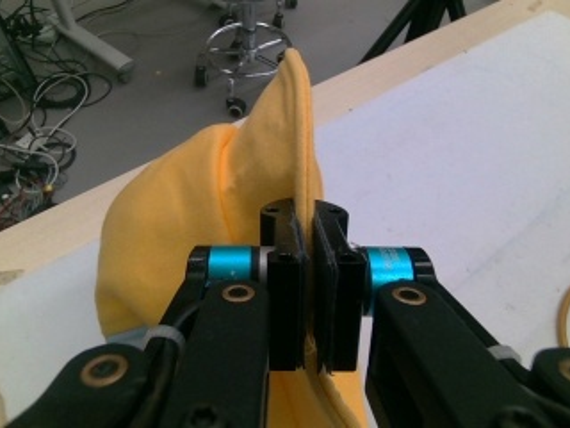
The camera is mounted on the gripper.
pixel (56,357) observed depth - 10.4 in
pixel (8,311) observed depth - 11.0 in
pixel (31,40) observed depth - 58.1 in
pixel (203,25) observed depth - 64.7 in
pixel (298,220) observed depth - 4.1 in
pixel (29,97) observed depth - 51.1 in
